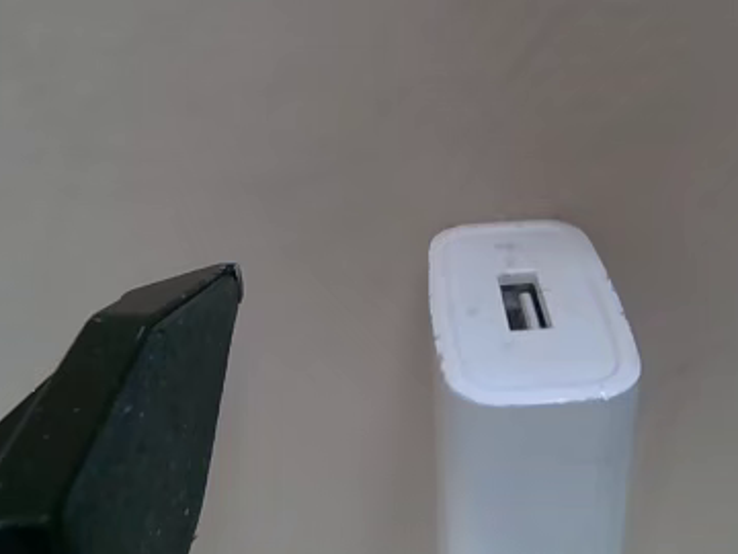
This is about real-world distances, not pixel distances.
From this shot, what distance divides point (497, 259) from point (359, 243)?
2.4cm

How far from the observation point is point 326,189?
124mm

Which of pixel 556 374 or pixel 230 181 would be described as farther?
pixel 230 181

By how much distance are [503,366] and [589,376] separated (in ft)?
0.034

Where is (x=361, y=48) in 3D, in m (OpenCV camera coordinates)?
(-0.001, -0.032, 0.111)

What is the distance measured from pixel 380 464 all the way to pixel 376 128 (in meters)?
0.067

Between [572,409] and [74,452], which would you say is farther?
[572,409]

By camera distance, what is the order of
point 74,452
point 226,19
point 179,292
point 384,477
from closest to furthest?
point 74,452
point 179,292
point 226,19
point 384,477

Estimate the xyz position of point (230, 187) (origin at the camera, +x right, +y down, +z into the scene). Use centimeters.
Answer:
(-2.1, -1.4, 12.5)

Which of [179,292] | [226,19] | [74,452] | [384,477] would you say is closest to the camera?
[74,452]

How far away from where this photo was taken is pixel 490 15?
10.8 cm

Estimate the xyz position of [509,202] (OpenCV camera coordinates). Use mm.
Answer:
(22, -12, 125)

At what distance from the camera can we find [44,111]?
119mm

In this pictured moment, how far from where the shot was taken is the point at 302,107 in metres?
0.117

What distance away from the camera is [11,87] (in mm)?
117

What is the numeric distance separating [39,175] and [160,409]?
6.4cm

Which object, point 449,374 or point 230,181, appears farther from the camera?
point 230,181

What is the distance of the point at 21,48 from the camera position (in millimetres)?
114

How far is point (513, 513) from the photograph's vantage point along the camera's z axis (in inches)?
4.15

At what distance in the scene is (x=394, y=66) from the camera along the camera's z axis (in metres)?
0.113

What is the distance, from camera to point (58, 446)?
0.213ft

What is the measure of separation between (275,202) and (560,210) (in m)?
0.044
